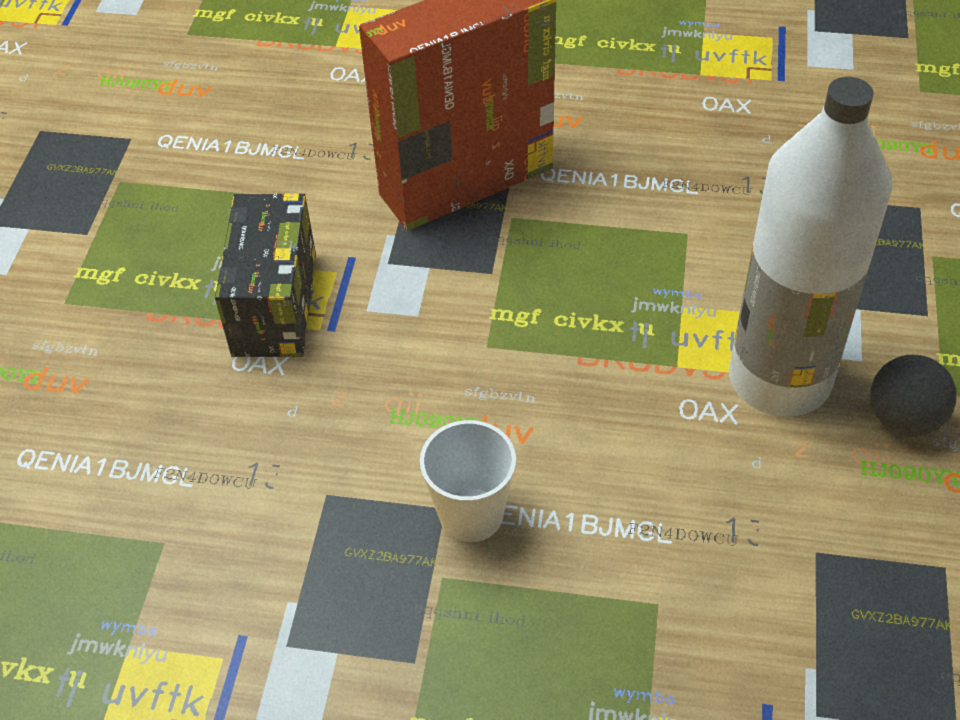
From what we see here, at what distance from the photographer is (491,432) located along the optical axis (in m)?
1.01

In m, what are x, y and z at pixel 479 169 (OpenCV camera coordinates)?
(0.000, -0.178, 1.241)

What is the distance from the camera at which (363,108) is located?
4.459 feet

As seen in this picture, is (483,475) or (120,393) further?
(120,393)

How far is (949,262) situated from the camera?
1.21 meters

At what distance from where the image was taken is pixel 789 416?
1106mm

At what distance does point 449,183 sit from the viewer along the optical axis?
48.55 inches

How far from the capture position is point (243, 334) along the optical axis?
113.5 cm

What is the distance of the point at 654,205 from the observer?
49.69 inches

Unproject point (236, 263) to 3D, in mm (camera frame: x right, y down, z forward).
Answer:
(-206, -81, 1121)

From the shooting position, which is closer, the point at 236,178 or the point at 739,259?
the point at 739,259

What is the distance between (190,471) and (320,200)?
1.054ft

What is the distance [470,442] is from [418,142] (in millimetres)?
299

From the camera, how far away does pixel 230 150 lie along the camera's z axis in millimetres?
1326

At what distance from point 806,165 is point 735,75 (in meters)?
0.48

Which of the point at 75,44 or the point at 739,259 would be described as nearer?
the point at 739,259

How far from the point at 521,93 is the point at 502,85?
27 millimetres
